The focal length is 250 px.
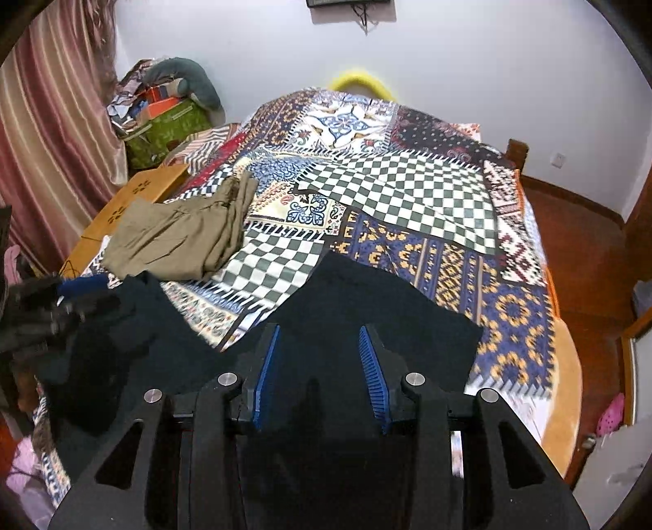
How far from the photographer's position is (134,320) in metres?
0.202

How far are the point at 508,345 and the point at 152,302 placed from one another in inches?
13.90

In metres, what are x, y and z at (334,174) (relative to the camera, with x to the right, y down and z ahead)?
(0.013, -0.126, 0.339)

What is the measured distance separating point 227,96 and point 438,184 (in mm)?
1579

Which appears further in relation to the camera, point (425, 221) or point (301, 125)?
point (301, 125)

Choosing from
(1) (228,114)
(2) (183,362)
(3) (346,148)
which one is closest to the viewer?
(2) (183,362)

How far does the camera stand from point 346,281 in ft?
0.804

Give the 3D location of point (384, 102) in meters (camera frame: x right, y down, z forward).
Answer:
(0.150, -0.409, 0.530)

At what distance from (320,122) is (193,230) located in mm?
368

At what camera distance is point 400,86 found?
1.035 m

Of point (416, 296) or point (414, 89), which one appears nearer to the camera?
point (416, 296)

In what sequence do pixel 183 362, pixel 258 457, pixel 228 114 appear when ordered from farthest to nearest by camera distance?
pixel 228 114, pixel 183 362, pixel 258 457

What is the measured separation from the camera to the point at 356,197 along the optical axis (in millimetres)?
314

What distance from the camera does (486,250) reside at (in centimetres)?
26.3

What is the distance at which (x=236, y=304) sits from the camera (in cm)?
24.4

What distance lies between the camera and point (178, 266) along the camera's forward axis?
25.7 cm

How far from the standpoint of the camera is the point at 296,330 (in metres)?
0.214

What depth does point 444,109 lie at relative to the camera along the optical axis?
105.4 centimetres

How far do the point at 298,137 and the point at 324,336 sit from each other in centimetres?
42.4

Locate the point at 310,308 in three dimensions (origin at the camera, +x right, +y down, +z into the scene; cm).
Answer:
(-1.4, 4.0, 23.0)

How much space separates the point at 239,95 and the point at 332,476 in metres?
1.762

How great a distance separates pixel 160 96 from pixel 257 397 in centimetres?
178.5
